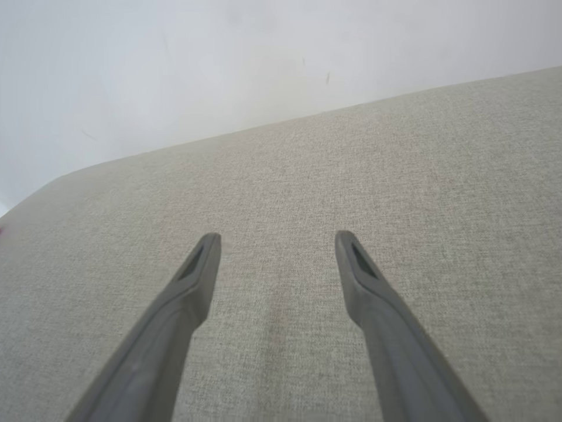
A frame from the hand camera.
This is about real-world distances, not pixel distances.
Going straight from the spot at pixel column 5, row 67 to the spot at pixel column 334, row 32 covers 70.5 cm.
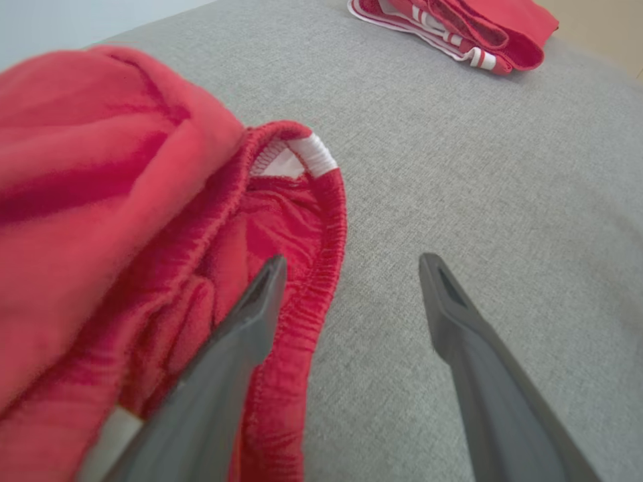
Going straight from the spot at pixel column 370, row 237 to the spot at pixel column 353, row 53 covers 17.4 cm.
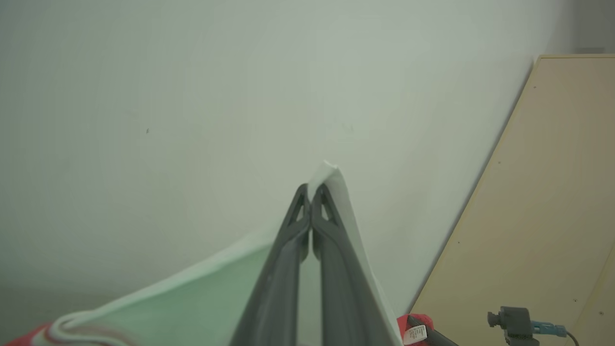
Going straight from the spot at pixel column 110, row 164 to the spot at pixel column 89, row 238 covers 14.5 cm.
